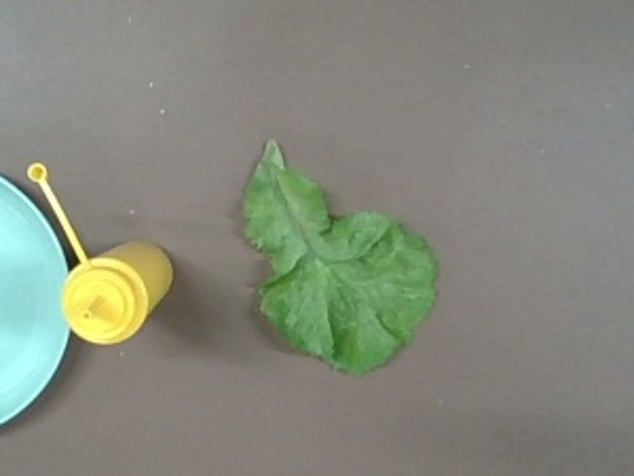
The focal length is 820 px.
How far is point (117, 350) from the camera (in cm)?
59.0
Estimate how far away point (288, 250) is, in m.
0.572
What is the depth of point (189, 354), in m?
0.591
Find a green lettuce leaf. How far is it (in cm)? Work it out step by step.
Pixel: (349, 293)
Opposite edges: (246, 219), (415, 328)
Size in pixels = sqrt((415 - 246)**2 + (328 - 219)**2) = 201 px
Actual size ~ 14.2 cm
Distance from the camera = focal length * actual size / size in pixels = 820 * 14.2 / 201 = 57.9 cm
